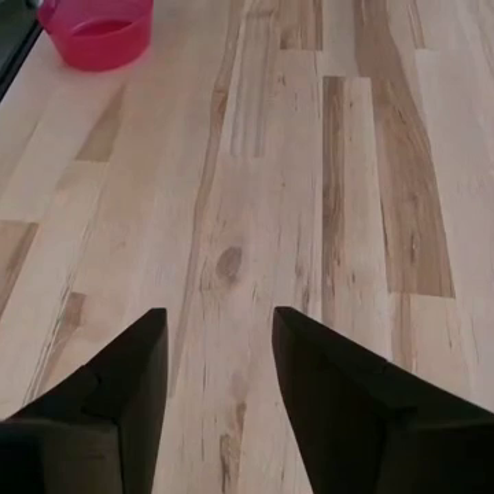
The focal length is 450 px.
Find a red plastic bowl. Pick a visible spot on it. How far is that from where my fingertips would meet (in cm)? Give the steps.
Where the fingertips would meet: pixel (227, 326), depth: about 10.9 cm
Red plastic bowl: pixel (95, 45), depth: about 44.2 cm
Ahead = object depth - fingertip depth = 44.2 - 10.9 = 33.3 cm
Right of the fingertips: about -10.0 cm
Down from the fingertips: about -22.2 cm
Distance = sqrt(ahead^2 + right^2 + down^2) = sqrt(33.3^2 + (-10.0)^2 + (-22.2)^2) = 41.3 cm
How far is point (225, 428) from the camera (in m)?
0.27
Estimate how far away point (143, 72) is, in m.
0.46
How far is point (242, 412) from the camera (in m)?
0.27
